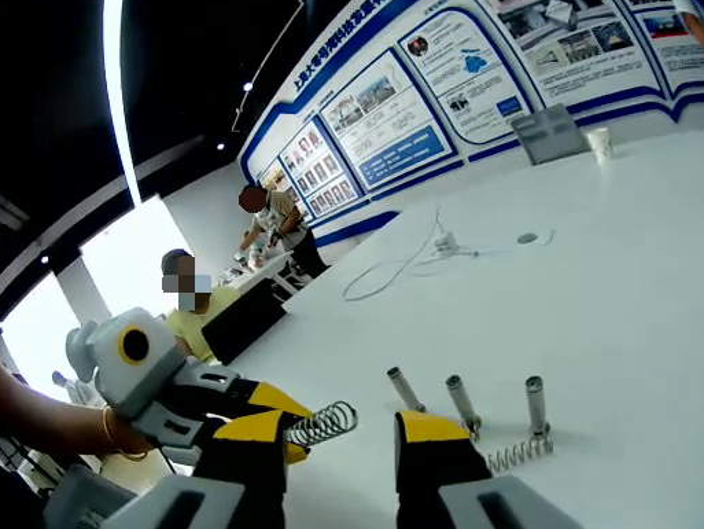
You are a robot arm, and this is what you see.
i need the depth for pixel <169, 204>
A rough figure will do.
The distance between the lens and pixel <169, 204> is 4.0 m.
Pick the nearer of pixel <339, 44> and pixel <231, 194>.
In the comparison between pixel <339, 44> and pixel <231, 194>, the closer to the camera is pixel <339, 44>.
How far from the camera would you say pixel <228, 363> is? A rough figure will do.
From where the picture was taken, pixel <228, 363> is about 0.6 m away.
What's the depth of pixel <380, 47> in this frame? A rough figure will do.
From the lens, pixel <380, 47> is about 1.9 m away.
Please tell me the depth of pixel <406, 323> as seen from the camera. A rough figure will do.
The distance from the camera to pixel <406, 323> is 0.4 m.
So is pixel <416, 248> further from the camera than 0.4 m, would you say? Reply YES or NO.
YES
